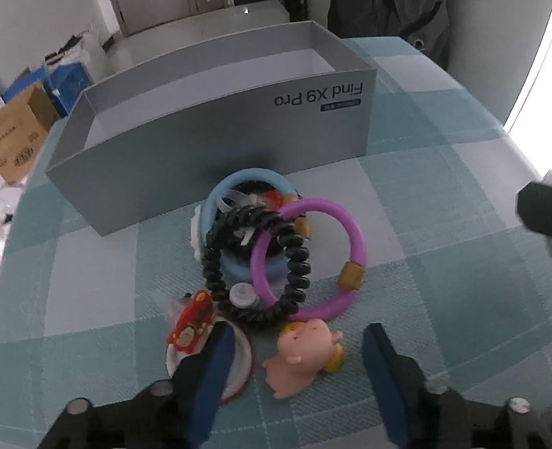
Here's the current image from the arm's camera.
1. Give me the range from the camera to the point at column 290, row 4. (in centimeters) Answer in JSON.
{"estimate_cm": 161.7}
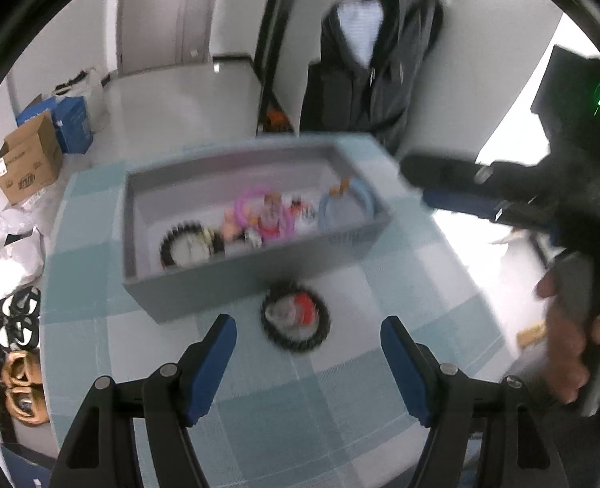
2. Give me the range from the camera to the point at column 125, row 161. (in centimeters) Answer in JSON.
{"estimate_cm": 23.7}
